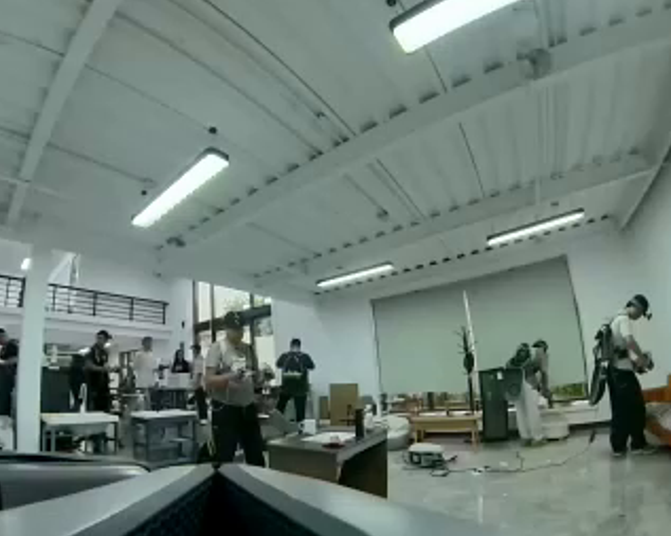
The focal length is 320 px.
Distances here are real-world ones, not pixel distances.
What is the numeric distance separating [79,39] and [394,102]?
2024 millimetres

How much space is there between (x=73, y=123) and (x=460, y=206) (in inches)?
156.68

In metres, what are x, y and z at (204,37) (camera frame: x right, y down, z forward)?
(-0.612, -1.298, 1.468)

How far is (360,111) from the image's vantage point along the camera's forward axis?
231.1 cm

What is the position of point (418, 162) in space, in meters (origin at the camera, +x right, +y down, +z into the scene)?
(0.774, -0.953, 3.001)

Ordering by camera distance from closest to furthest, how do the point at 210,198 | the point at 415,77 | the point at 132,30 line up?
the point at 132,30 → the point at 415,77 → the point at 210,198

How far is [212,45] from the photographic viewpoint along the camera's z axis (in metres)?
1.535

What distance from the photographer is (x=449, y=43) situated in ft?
6.091

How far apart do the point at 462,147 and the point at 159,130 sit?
2.503 meters

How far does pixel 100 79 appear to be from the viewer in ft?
4.738

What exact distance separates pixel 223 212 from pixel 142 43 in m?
1.978

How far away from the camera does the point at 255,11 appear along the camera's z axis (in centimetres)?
143.2

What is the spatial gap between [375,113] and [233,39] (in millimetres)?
1156

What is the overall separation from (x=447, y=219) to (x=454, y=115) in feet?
6.281

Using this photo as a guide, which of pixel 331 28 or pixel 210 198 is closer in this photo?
pixel 331 28

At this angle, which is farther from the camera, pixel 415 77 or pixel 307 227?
pixel 307 227

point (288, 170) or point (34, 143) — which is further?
point (288, 170)

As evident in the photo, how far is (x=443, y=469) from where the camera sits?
332.4cm

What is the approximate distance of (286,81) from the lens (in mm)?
1919

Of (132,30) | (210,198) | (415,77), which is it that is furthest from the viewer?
(210,198)

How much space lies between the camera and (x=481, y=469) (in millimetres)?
3160

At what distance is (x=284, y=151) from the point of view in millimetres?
2566

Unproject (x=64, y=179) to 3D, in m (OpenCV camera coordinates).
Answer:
(-2.276, -0.880, 2.076)
